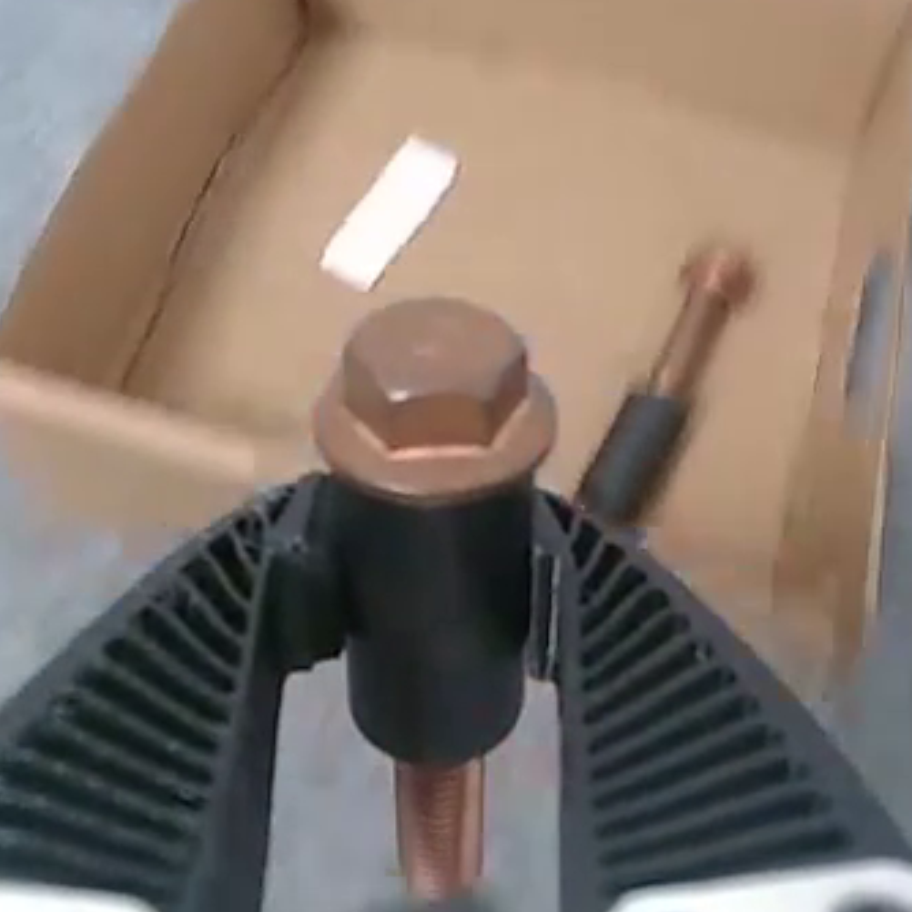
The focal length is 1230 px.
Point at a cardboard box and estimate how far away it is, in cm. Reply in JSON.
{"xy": [645, 83], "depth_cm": 39.1}
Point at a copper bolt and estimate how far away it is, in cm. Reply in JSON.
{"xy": [719, 274], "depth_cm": 34.4}
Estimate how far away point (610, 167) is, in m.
0.383
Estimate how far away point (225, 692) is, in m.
0.097
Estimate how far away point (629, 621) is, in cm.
10.8
